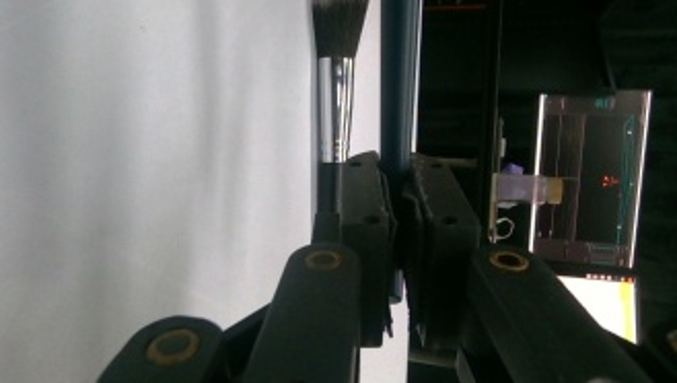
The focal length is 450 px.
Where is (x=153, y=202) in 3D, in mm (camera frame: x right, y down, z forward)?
(-45, 3, 110)

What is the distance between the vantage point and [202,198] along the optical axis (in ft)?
0.422

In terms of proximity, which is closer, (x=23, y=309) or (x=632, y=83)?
(x=23, y=309)

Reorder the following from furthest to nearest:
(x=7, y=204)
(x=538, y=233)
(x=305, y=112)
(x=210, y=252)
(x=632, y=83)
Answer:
(x=632, y=83), (x=538, y=233), (x=305, y=112), (x=210, y=252), (x=7, y=204)

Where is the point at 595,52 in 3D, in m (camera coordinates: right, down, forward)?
(0.970, -0.523, 1.627)

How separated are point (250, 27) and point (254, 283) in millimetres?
86

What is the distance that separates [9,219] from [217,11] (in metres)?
0.078

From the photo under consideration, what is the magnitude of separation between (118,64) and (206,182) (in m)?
0.042

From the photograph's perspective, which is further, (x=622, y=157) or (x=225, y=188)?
(x=622, y=157)

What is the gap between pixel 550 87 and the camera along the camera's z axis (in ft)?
5.162

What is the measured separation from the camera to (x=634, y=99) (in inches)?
64.28

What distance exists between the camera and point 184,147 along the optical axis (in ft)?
0.392

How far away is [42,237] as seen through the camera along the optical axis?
84mm

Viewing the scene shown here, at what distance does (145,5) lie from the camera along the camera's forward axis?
0.103m

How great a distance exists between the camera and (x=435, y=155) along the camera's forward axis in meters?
1.698

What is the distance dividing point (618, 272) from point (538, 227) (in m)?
0.357

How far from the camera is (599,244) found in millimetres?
1728
